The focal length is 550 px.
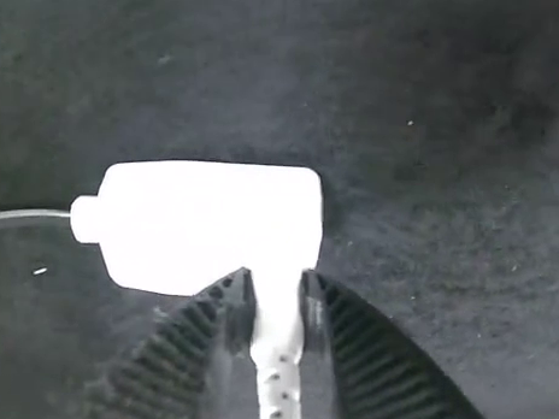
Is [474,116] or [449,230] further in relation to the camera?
[449,230]

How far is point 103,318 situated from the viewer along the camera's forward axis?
0.577 ft

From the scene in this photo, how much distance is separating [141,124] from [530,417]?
0.20 m

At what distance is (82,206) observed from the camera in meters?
0.14

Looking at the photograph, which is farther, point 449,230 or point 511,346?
point 511,346

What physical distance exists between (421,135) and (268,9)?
45 mm

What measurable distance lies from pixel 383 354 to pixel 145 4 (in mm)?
77

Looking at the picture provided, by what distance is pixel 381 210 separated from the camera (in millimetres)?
140

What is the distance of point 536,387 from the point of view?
0.21 meters

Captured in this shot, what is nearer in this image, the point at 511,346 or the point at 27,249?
the point at 27,249

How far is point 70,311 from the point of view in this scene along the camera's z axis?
0.568 ft

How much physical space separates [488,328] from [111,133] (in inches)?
5.24

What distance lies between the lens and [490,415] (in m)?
0.23

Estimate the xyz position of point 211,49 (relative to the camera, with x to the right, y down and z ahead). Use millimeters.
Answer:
(-13, -31, 108)

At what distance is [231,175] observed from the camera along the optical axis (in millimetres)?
130

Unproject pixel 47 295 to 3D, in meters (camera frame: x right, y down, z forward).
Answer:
(-0.069, 0.026, 0.167)

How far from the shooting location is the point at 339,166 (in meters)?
0.13

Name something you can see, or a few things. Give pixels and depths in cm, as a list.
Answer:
- black tabletop (502,113): 11.8 cm
- white plug (276,354): 12.1 cm
- white outlet socket (207,223): 13.1 cm
